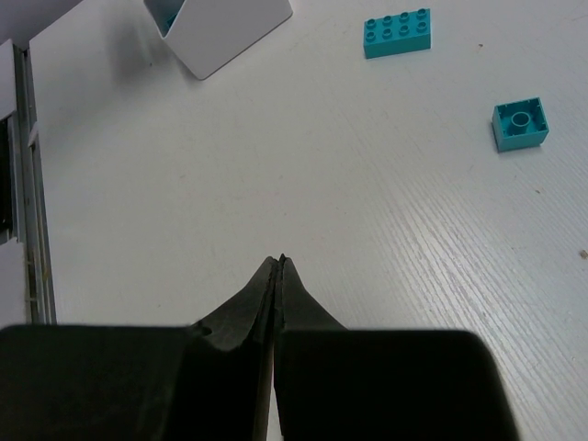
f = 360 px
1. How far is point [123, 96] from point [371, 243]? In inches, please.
The distance is about 16.0in.
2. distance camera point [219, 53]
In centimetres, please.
It's about 42.7cm away.
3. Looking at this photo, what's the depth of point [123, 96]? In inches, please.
The camera is 19.5in from point [123, 96].
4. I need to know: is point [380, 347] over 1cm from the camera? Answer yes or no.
yes
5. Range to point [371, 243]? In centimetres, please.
Its depth is about 31.2cm.
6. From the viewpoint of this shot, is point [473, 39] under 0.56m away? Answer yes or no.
yes
